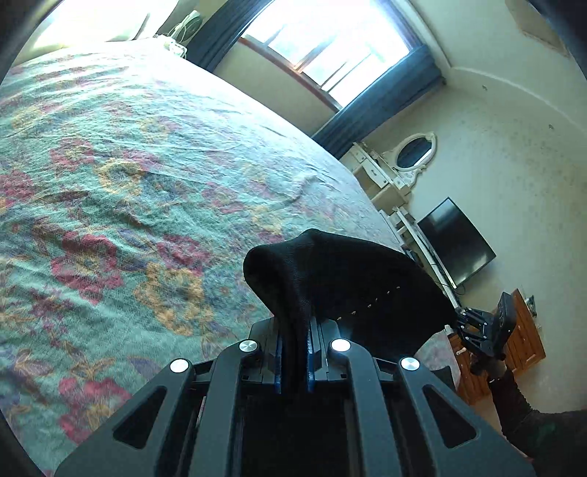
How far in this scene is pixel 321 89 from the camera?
262.6 centimetres

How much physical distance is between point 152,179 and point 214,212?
10.3cm

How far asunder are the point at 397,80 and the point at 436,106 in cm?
76.1

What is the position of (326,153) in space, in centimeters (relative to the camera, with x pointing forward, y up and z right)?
(148.4, 64.2, 23.1)

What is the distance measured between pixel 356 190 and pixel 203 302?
4.269 ft

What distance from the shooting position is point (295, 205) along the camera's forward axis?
514 mm

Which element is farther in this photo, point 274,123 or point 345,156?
point 345,156

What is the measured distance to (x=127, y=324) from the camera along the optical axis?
0.450ft

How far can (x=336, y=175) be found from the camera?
1194mm

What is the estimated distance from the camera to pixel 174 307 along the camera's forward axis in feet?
0.594

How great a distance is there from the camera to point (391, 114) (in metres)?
2.780

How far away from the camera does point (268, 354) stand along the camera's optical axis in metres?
0.080

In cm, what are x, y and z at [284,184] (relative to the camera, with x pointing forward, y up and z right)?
(55.3, 15.3, -2.2)

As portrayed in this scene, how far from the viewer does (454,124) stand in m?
2.189

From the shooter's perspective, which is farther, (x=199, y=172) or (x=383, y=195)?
(x=383, y=195)

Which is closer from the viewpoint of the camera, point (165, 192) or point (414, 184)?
point (165, 192)

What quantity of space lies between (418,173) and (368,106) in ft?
3.863

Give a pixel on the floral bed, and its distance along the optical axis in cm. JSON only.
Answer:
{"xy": [128, 184], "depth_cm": 21.7}

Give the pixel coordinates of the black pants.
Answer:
[341, 279]
